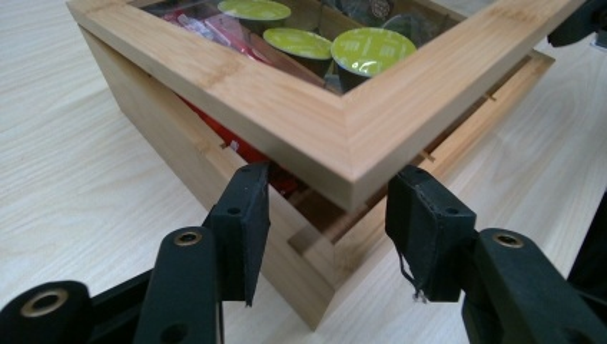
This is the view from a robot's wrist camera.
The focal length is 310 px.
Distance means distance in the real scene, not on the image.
dist the spot at <404, 220> to the spot at <583, 194>? No need to be exact. Reply in plain English.
Straight line: 240 millimeters.
dist the spot at <345, 118> to the spot at <22, 181>? No need to be exact. Reply in plain English.
Straight line: 240 millimeters.
dist the spot at <10, 125> to the spot at <56, 19>? No need to be exact. Reply in plain English.
Straight line: 168 millimeters.
Checking: how far is the spot at <10, 125> from my camera right now? No need to be exact. Reply in plain English.
241 millimeters or so.
I want to know how far the spot at <345, 118> is from the camera. No need to be exact. Reply in plain English.
Roughly 90 millimeters from the viewpoint.
